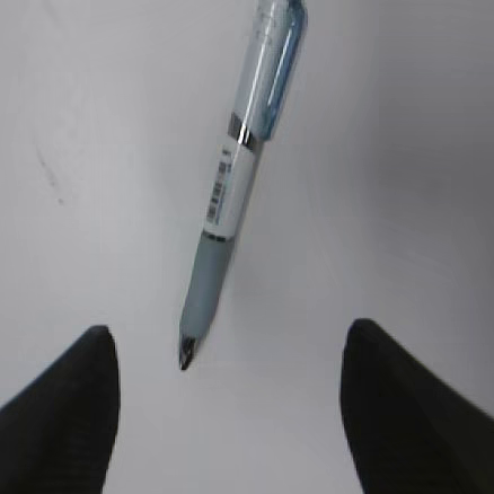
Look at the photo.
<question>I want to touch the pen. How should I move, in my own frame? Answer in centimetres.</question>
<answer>Right 1.7 centimeters, then up 6.7 centimeters, then forward 8.0 centimeters</answer>
